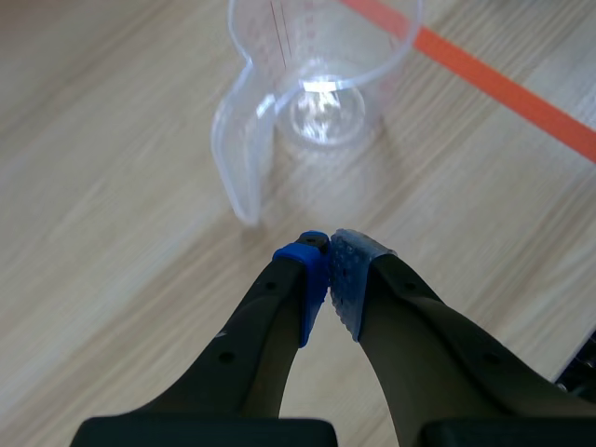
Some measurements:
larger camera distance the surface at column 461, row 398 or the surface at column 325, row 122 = The surface at column 325, row 122.
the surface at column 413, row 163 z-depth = 23.7cm.
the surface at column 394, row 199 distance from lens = 23.1cm.
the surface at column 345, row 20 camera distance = 27.9cm.
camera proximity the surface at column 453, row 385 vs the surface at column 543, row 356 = The surface at column 453, row 385.
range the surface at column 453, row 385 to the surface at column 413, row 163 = 19.0cm.
